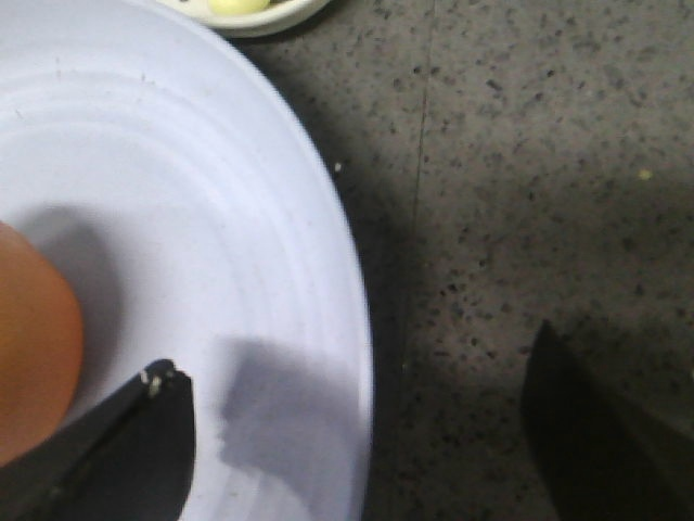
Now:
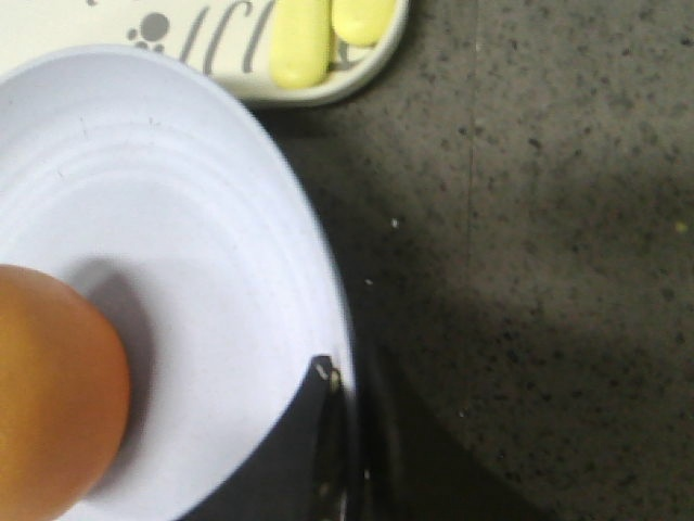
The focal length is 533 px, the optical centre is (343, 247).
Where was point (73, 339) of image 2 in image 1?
out of view
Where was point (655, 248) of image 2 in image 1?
[613, 196]
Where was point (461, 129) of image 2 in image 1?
[415, 69]
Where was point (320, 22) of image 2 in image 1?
out of view
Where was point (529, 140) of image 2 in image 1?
[487, 82]
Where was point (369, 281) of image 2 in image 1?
hidden
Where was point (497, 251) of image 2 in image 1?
[446, 198]
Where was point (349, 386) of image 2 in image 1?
moved
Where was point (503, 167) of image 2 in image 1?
[458, 109]
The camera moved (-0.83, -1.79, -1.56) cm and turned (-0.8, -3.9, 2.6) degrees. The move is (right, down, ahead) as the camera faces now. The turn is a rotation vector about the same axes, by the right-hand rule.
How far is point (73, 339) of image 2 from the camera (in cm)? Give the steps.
In image 1: out of view, so can't triangulate
Depth by eye ≈ 13.8 cm
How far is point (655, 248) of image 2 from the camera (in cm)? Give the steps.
In image 1: (613, 196)
Lens distortion: small
Corrected for the turn = (613, 196) rotated by (0.8, 3.9, -2.6) degrees = (658, 173)
Shift in y = 173 − 248 = -75 px
Pixels from centre = 173 − 247 = -74 px
Depth = (focal length × move down − pixels from centre × move ahead) / shift = (533 × (-1.79) − (-74) × (-1.56)) / (-75) = (-954.07 − 115.44) / (-75) = -1069.51 / (-75) = 14.3 cm
